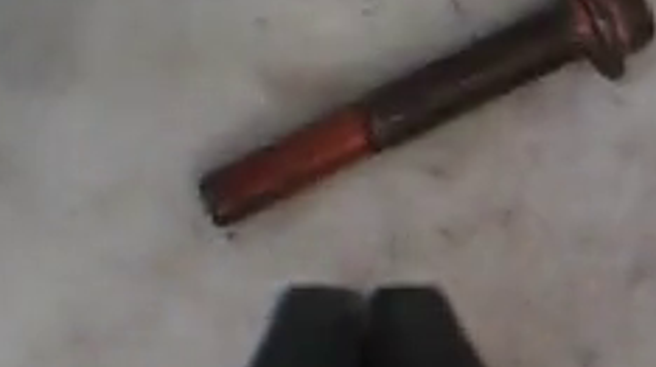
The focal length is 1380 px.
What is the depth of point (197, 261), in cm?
19.4
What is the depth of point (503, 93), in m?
0.185
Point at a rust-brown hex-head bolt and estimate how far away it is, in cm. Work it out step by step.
Pixel: (601, 21)
Endpoints: (284, 137), (646, 0)
Size in pixels = √((646 − 284)² + (137 − 0)²) = 387 px
True size ≈ 5.1 cm
Distance = focal length × true size ÷ size in pixels = 1380 × 5.1 ÷ 387 = 18.2 cm
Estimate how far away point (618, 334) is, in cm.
18.9
